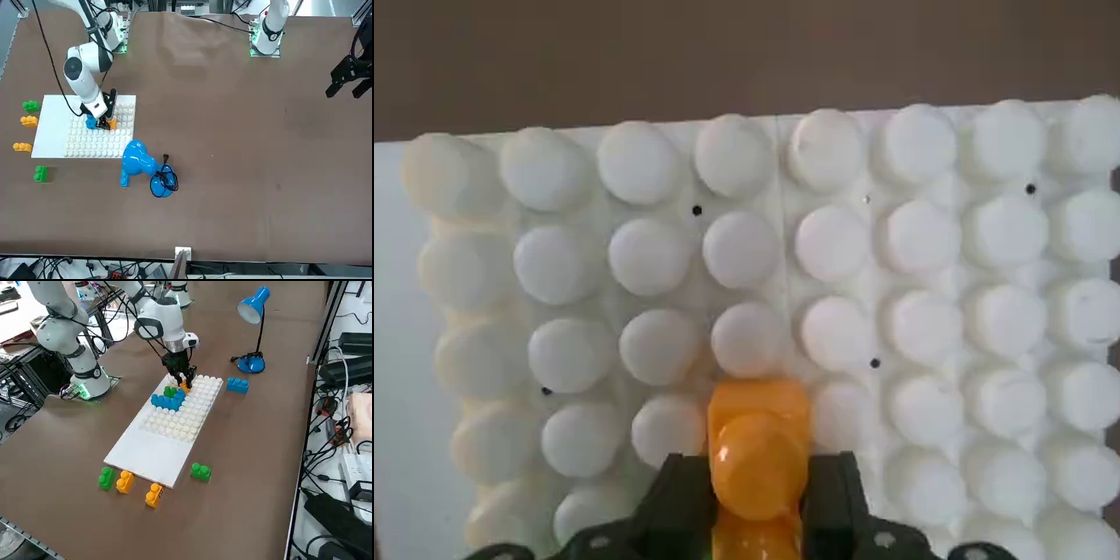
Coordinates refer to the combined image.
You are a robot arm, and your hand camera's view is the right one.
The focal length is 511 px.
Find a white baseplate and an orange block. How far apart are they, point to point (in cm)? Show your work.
White baseplate: at (967, 340), depth ≈ 19.0 cm
Orange block: at (759, 505), depth ≈ 12.6 cm
Gap in the image plane ≈ 8.3 cm
Depth gap = 19.0 - 12.6 = 6.4 cm
Distance = √(gap in the image plane² + depth gap²) = √(8.3² + 6.4²) = 10.5 cm
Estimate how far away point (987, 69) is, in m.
0.204
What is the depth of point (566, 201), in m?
0.169
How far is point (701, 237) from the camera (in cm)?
17.7
